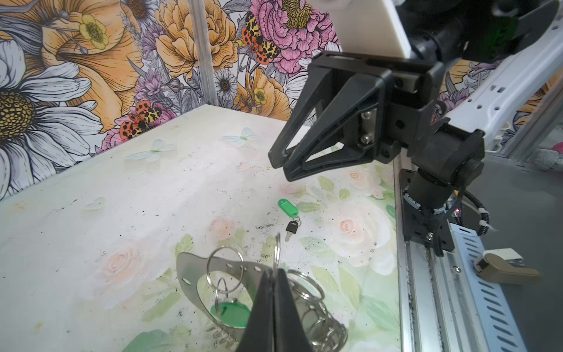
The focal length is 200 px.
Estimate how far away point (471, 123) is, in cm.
29.8
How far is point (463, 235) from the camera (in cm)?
34.5
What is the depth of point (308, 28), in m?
0.609
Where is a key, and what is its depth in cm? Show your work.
Location: (292, 226)
Edge pixels: (285, 241), (295, 220)
Span in pixels = sqrt((295 - 285)^2 + (241 - 220)^2) = 23 px
Real span: about 4.0 cm
Distance from the camera = focal length * real span / span in pixels = 200 * 4.0 / 23 = 34.8 cm
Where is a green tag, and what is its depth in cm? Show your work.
Location: (286, 206)
Edge pixels: (279, 200), (296, 216)
Span in pixels = sqrt((296 - 279)^2 + (216 - 200)^2) = 23 px
Real span: about 4.7 cm
Distance from the camera = focal length * real span / span in pixels = 200 * 4.7 / 23 = 40.9 cm
